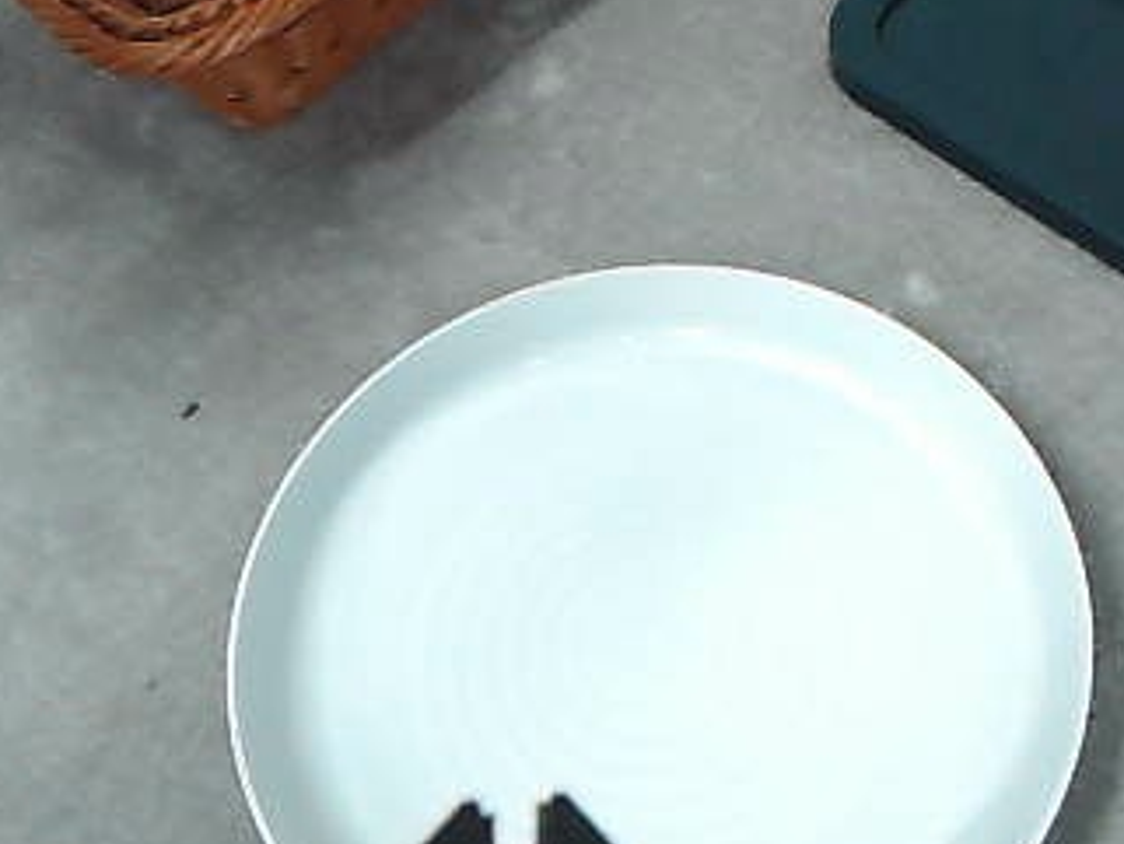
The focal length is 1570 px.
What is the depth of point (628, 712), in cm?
34.7
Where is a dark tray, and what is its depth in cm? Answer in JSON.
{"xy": [1066, 29], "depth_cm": 41.6}
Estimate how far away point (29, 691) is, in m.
0.382
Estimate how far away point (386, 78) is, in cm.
45.9
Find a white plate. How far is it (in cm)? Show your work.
Location: (684, 548)
Edges: (232, 663), (1089, 642)
Apparent size = √((1089 − 232)² + (663 − 642)²) = 857 px
Physical size ≈ 18.5 cm
Distance from the camera = focal length × physical size ÷ apparent size = 1570 × 18.5 ÷ 857 = 33.9 cm
